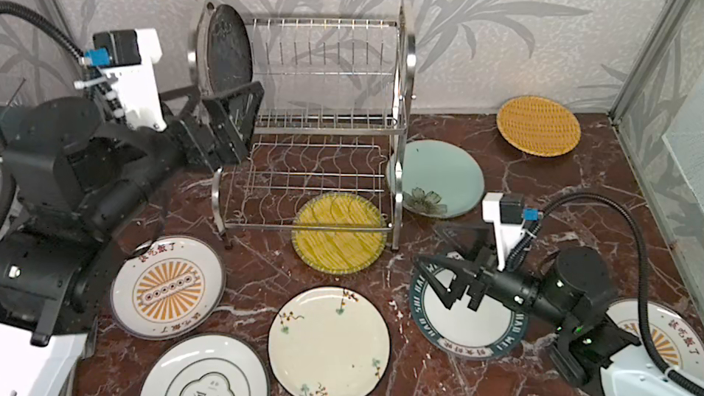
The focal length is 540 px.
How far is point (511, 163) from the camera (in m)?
1.165
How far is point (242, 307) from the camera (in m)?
0.954
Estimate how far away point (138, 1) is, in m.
1.055
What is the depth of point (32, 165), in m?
0.376
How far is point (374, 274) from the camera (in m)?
0.991
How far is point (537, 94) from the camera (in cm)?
127.1
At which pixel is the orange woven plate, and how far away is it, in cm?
(542, 128), 121.5 cm
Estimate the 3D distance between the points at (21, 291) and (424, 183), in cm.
83.0
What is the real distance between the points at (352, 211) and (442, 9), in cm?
44.3
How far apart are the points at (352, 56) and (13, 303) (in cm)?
86.6
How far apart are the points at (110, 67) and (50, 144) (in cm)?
11.1
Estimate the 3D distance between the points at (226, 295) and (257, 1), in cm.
56.4
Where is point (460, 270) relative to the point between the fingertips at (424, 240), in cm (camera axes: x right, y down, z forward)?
3.0, 2.3, -8.7
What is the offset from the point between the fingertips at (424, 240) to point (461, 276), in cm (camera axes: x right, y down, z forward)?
3.1, 3.0, -8.8
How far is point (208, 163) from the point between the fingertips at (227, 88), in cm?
11.1
